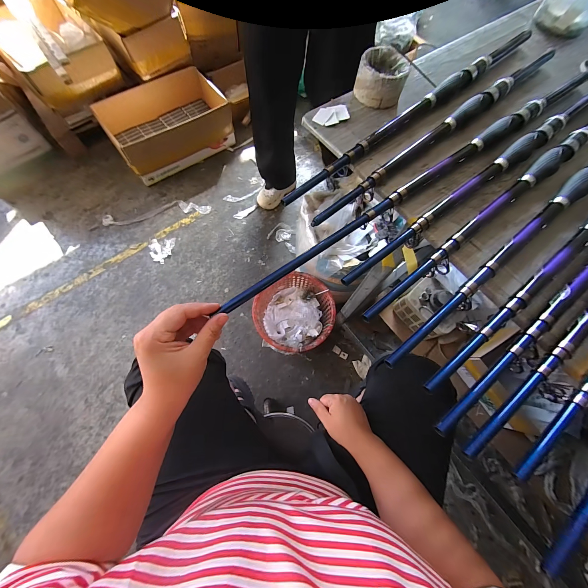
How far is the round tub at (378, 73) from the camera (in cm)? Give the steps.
Edges: (381, 45), (381, 109)
Physical size ≈ 10.9 cm
Apparent size = 109 - 45 = 64 px
Focal length ≈ 250 px
Depth = focal length × physical size / apparent size = 250 × 10.9 / 64 = 42.6 cm
